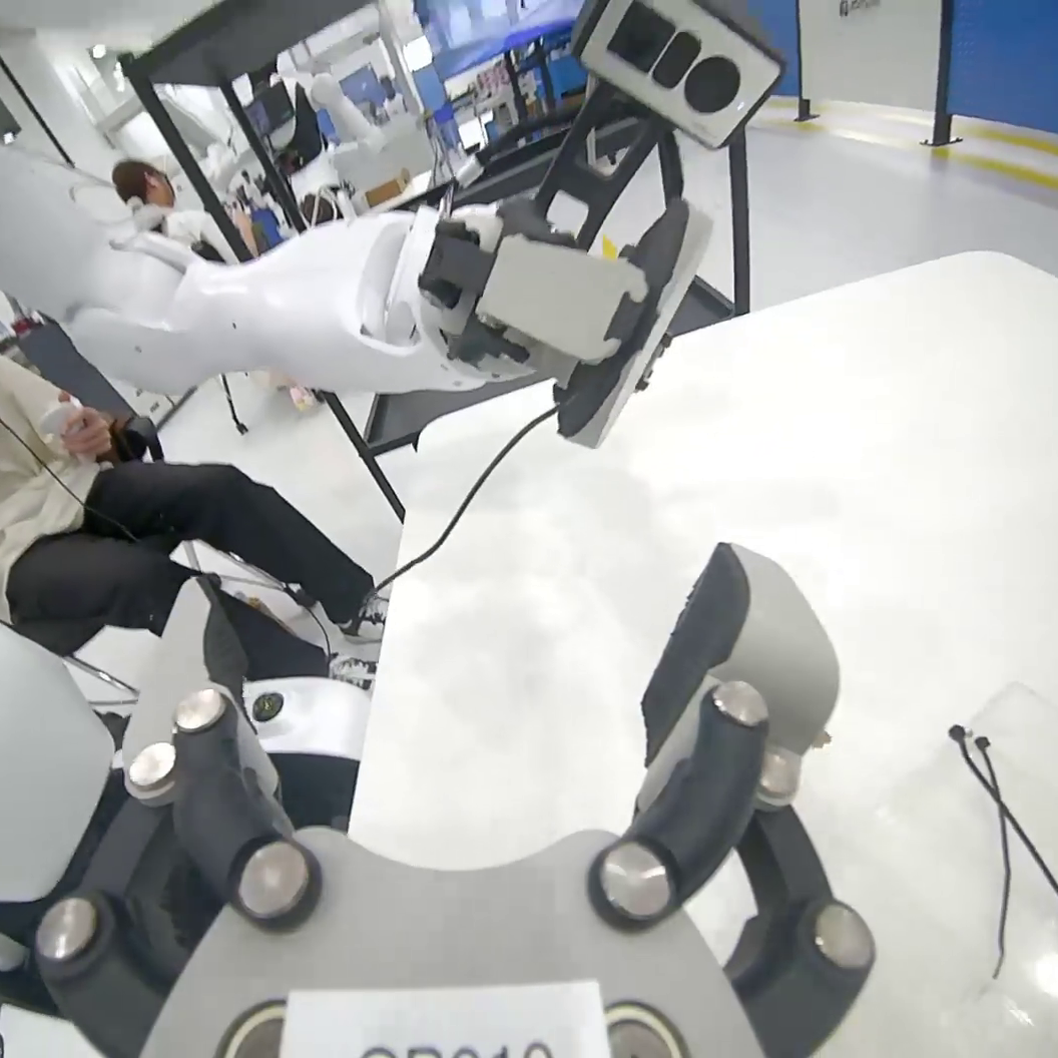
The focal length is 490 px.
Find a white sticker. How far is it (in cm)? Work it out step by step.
Pixel: (524, 1019)
Edges: (287, 1019), (604, 1019)
Apparent size = 604 - 287 = 317 px
Physical size ≈ 3.4 cm
Depth = focal length · physical size / apparent size = 490 · 3.4 / 317 = 5.3 cm
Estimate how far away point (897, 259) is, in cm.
144.9
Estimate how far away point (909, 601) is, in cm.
23.3
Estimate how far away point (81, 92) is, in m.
2.796
